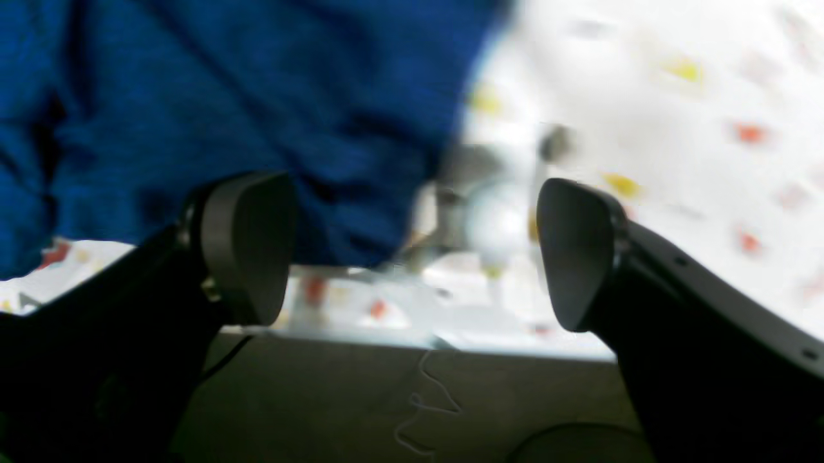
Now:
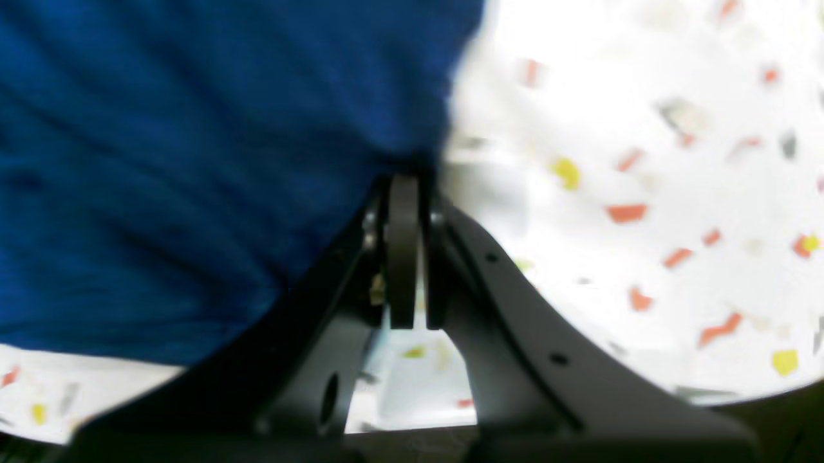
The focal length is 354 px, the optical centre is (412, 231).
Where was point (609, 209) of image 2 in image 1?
[741, 130]
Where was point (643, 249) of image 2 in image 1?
[767, 182]
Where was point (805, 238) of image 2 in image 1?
out of view
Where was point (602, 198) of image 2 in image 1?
[737, 115]
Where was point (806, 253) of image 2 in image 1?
out of view
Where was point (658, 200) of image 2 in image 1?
[800, 124]
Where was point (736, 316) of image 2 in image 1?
out of view
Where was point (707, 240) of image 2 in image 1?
out of view
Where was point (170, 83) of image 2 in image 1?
out of view
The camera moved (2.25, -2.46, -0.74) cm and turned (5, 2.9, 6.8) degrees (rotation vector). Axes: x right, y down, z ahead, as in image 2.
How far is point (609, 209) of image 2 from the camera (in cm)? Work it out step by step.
Same point in image 1: (741, 130)
Lens distortion: small
With the camera's turn undone = (741, 130) rotated by (-5, -2.9, -6.8) degrees = (690, 132)
Parallax in x = 690 - 609 = 81 px
Pixels from centre = 690 - 412 = 278 px
Depth = (focal length * move right - pixels from centre * move ahead) / parallax = (354 * 2.25 - 278 * (-0.74)) / 81 = (796.5 - (-205.72)) / 81 = 1002.22 / 81 = 12.4 cm
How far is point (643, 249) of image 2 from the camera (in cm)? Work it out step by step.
Same point in image 1: (767, 182)
Lens distortion: small
With the camera's turn undone = (767, 182) rotated by (-5, -2.9, -6.8) degrees = (723, 177)
Parallax in x = 723 - 643 = 80 px
Pixels from centre = 723 - 412 = 311 px
Depth = (focal length * move right - pixels from centre * move ahead) / parallax = (354 * 2.25 - 311 * (-0.74)) / 80 = (796.5 - (-230.14)) / 80 = 1026.64 / 80 = 12.8 cm
